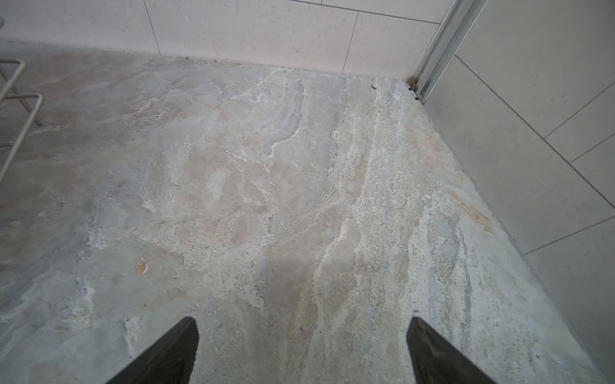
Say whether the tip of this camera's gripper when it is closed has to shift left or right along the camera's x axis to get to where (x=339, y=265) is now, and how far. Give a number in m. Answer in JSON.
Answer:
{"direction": "right", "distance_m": 0.037}

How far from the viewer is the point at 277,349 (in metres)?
0.144

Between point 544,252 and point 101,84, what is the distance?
56.4 cm

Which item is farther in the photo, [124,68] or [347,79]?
[347,79]

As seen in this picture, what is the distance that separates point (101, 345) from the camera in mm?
132

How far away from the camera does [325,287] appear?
17.1 centimetres

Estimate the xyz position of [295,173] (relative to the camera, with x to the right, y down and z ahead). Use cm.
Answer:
(-0.1, -3.3, 23.0)

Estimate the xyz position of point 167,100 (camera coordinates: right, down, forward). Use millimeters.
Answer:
(-159, -124, 267)

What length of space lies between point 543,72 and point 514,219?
16.5 centimetres

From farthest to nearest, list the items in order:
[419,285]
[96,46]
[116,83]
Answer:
[96,46] → [116,83] → [419,285]

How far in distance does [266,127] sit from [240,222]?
127mm

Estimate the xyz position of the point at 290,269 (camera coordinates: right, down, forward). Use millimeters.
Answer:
(-5, 47, 174)

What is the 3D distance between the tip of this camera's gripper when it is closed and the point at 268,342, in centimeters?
6.5

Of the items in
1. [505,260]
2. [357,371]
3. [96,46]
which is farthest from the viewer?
[96,46]

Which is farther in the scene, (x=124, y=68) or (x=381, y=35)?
(x=381, y=35)

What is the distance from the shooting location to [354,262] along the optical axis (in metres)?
0.185

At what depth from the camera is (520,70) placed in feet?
0.904

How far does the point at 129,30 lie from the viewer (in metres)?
0.325

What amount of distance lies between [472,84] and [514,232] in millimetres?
215

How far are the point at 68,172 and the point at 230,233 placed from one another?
0.158 m

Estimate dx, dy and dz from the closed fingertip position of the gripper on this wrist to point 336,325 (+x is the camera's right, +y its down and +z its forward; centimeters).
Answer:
(3.1, 3.0, 6.3)

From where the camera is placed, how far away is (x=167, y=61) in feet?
1.020

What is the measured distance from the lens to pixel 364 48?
0.375 metres

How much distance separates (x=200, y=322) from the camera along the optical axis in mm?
146

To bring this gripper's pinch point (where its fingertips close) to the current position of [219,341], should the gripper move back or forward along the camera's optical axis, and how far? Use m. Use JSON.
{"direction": "forward", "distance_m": 0.048}

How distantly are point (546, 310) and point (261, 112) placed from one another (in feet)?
1.122

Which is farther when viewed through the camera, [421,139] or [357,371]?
[421,139]
